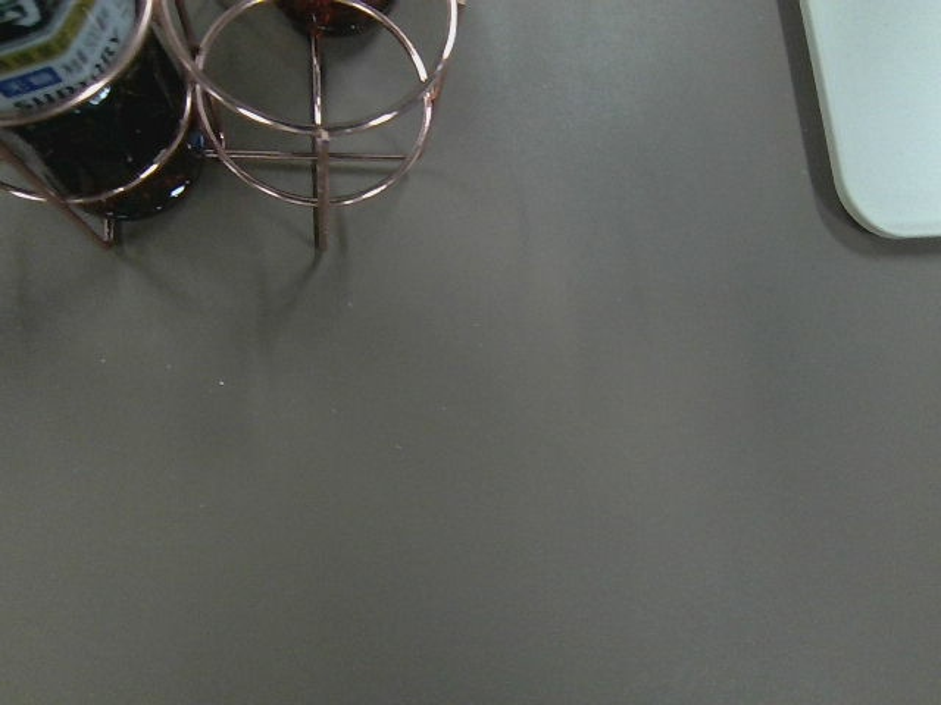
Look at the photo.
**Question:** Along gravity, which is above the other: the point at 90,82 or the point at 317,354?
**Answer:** the point at 90,82

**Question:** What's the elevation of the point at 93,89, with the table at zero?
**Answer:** 11.6 centimeters

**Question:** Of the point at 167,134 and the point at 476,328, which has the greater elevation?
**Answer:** the point at 167,134

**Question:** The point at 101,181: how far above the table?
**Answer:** 6.1 centimeters

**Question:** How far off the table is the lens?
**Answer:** 30.9 centimeters

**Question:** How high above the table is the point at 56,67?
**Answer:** 13.0 centimeters

